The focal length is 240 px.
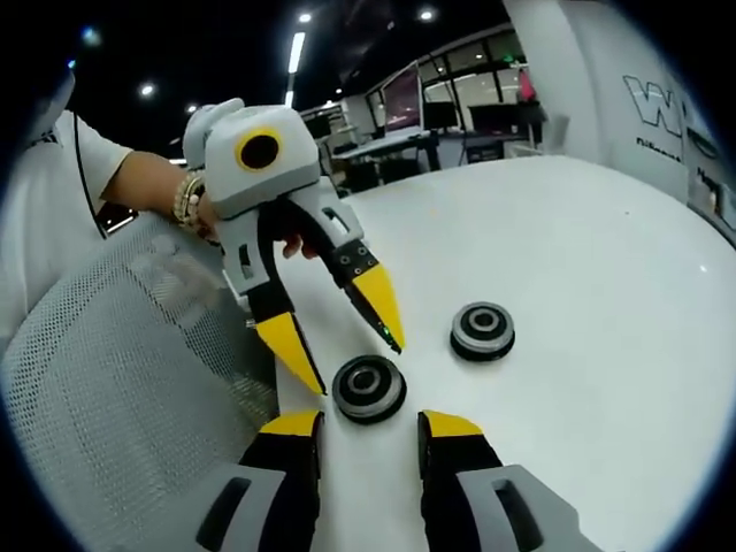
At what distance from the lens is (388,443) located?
117mm

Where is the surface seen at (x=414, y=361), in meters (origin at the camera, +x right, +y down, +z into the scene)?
(0.029, 0.047, 0.158)

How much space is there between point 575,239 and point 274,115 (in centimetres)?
33.0

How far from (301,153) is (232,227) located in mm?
66

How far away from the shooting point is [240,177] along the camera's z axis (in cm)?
11.9

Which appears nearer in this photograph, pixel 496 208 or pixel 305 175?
pixel 305 175

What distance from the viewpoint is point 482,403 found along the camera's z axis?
0.397 feet

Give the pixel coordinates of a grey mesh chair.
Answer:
(128, 368)

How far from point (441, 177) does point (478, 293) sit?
44.7 cm

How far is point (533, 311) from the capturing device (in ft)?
0.530

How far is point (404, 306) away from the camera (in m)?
0.205

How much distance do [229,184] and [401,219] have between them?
0.919 ft

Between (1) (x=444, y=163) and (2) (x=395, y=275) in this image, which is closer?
(2) (x=395, y=275)

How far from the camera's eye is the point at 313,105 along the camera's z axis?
4.042m

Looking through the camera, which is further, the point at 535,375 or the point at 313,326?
the point at 313,326

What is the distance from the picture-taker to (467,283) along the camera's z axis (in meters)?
0.208

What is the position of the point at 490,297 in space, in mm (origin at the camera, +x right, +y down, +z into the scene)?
(100, 5, 187)

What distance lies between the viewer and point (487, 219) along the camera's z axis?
0.987 feet
